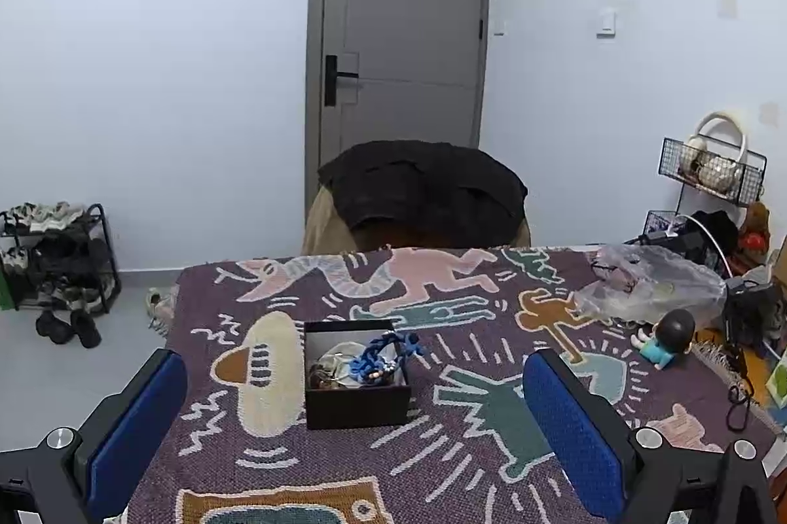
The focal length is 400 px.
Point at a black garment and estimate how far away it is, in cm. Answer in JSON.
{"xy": [456, 193], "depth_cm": 89.8}
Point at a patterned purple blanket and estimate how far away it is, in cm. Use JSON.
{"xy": [448, 518], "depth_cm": 28.2}
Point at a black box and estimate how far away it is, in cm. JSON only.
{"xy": [365, 406], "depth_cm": 37.2}
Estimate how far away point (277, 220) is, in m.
1.964
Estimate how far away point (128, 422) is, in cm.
7.7
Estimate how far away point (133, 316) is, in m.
1.717
